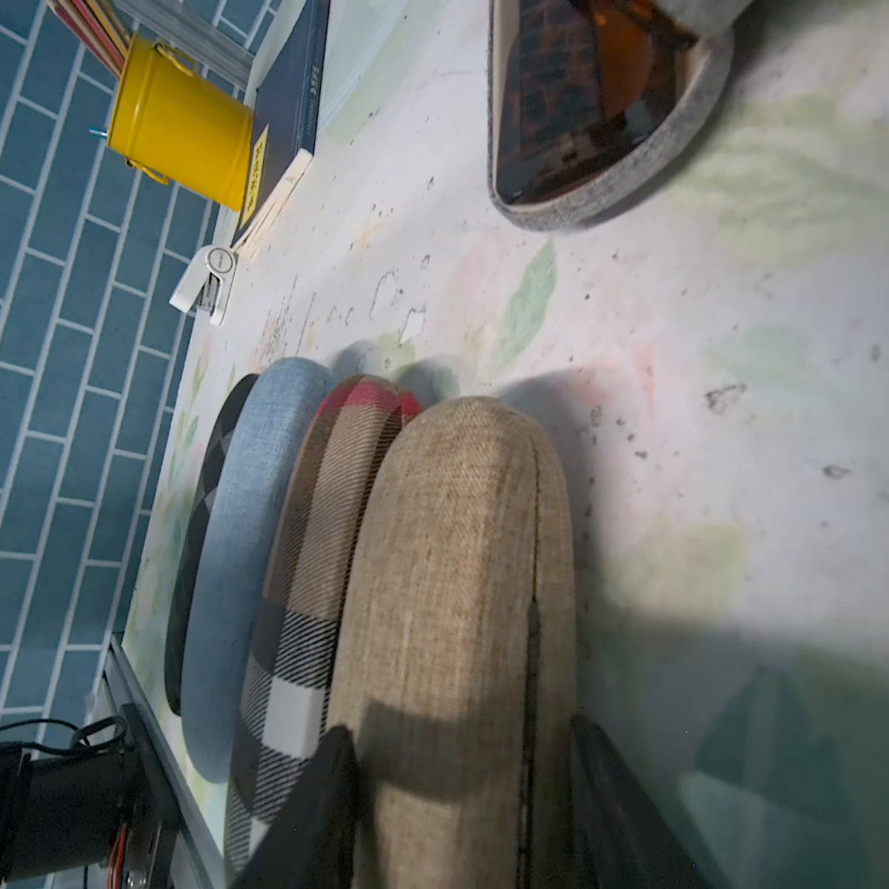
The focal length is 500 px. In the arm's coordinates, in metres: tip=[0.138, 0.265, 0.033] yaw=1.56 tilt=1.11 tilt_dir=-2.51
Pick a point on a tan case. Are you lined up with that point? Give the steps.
Tan case: pixel (437, 576)
Where the gripper would land, going straight down: (464, 745)
Gap right in the picture ~ 0.008 m, ignoring height (the point only appears left of the landing spot because of the viewpoint)
Gap up in the picture ~ 0.028 m
Picture right, in the arm's axes = (cos(yaw), sin(yaw)) = (cos(1.56), sin(1.56)) = (0.011, 1.000)
Picture up, in the arm's axes = (-sin(yaw), cos(yaw)) = (-1.000, 0.011)
Move = gap right * picture right + gap up * picture up = 0.008 * (0.011, 1.000) + 0.028 * (-1.000, 0.011) = (-0.028, 0.008) m
Goal = tip + move = (0.138, 0.265) + (-0.028, 0.008) = (0.110, 0.273) m
Length of the move = sqrt((-0.028)**2 + 0.008**2) = 0.029 m
Lined up (within 0.02 m)? 0.029 >= 0.02, so no
